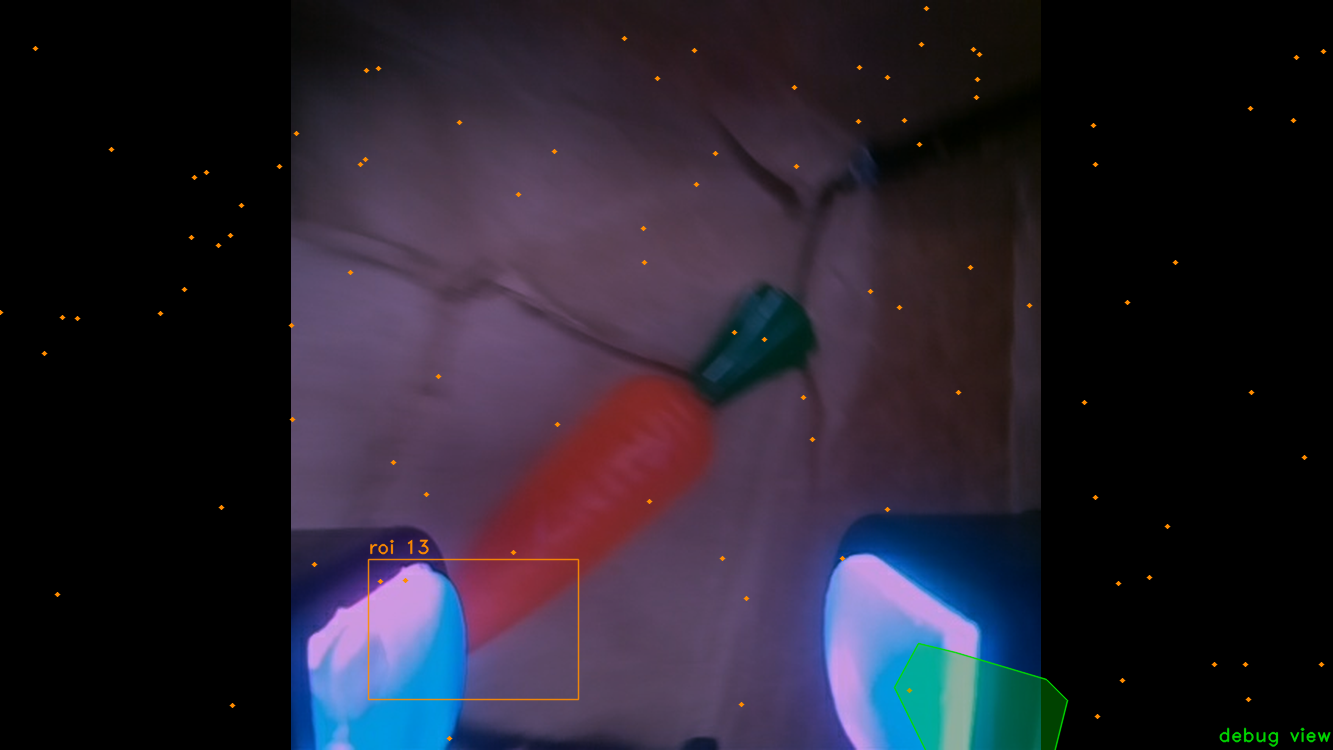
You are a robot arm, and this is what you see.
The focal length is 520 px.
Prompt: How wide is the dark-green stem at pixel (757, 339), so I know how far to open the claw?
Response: 1.9 cm

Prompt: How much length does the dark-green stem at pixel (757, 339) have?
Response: 3.3 cm

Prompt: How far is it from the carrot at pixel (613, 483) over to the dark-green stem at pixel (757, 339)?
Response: 5.0 cm

